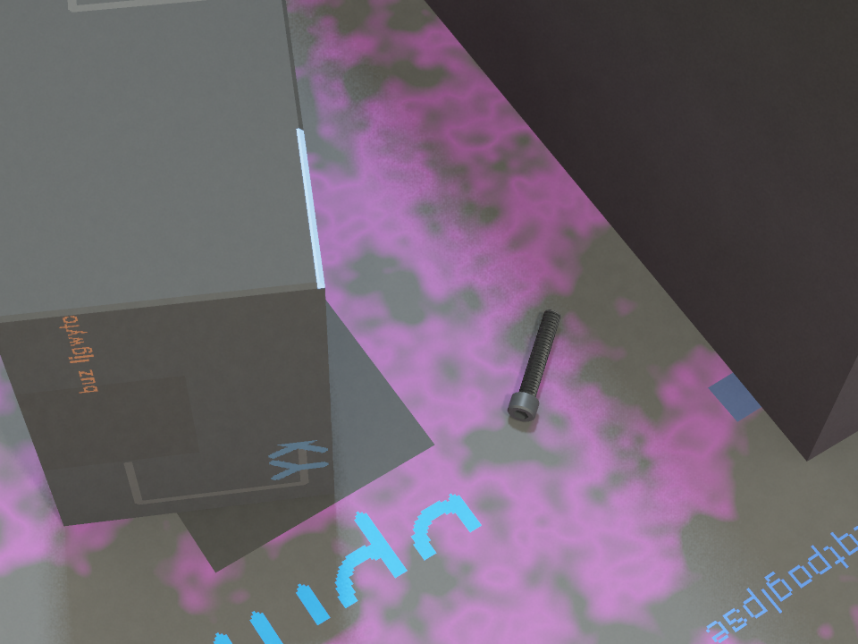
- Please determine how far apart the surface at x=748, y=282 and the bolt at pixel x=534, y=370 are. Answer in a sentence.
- I get 0.050 m.
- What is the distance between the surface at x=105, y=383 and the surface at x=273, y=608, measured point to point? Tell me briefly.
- 0.065 m or so.
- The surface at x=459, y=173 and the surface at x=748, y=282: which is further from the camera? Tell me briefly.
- the surface at x=459, y=173
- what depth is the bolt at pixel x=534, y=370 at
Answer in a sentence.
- The camera is 0.357 m from the bolt at pixel x=534, y=370.
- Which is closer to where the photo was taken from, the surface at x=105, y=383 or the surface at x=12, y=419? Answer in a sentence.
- The surface at x=105, y=383 is nearer the lens.
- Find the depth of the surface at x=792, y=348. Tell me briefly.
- Estimated at 0.336 m.
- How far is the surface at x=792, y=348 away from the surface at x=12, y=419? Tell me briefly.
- Somewhere around 0.164 m.
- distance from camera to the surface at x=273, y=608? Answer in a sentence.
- The depth is 0.332 m.
